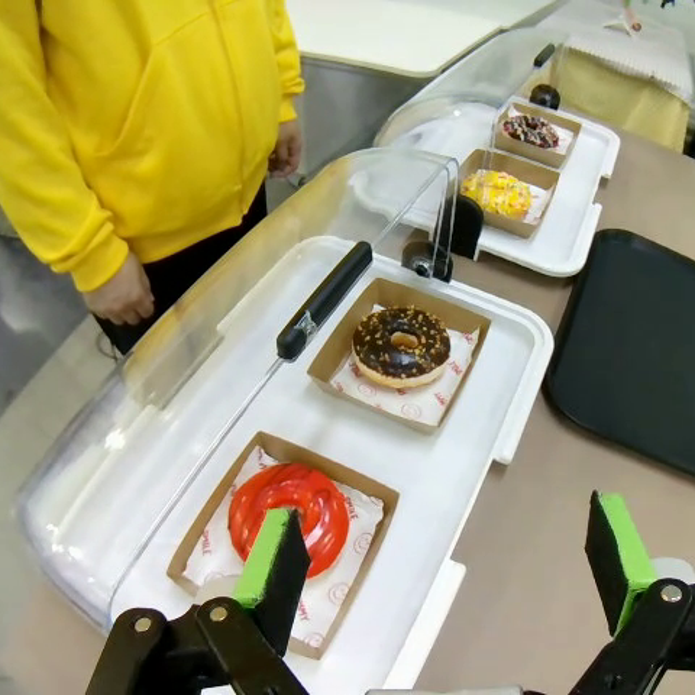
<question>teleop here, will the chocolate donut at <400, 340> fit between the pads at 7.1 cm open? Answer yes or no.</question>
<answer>No</answer>
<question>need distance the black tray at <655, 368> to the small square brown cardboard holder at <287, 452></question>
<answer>Looks like 40.0 cm.</answer>
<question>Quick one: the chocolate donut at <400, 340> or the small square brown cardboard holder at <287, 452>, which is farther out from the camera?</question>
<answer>The chocolate donut is the more distant one.</answer>
